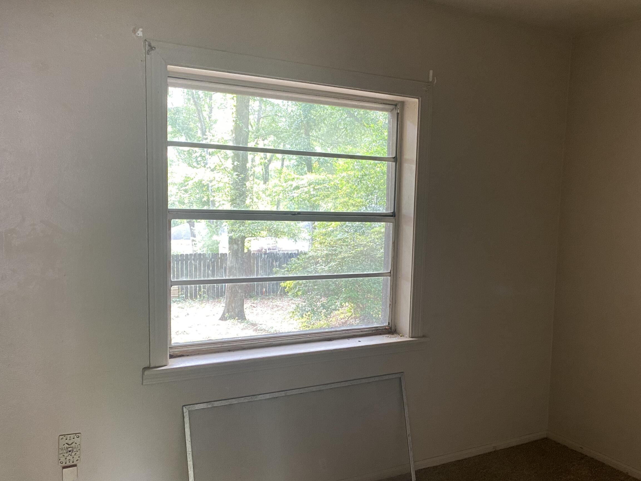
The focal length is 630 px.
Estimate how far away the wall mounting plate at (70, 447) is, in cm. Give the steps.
Opposite edges: (69, 433), (69, 465)
Physical span ≈ 12.4 cm
Span in the image = 465 − 433 = 32 px
Depth = focal length × physical span / span in the image = 630 × 12.4 / 32 = 244.1 cm
